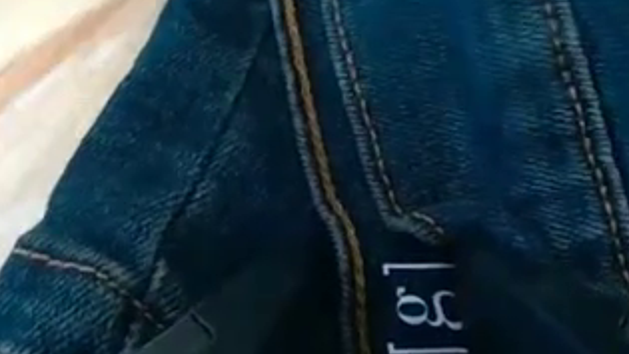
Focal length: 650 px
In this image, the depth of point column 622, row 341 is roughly 68 mm.
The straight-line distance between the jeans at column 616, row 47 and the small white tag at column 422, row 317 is 59 mm.
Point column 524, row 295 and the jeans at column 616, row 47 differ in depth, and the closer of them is point column 524, row 295.
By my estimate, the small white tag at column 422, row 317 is 103 mm from the camera.
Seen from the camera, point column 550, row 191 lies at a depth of 109 mm.
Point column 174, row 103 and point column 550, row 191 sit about 66 mm from each other.
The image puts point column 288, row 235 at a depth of 108 mm.
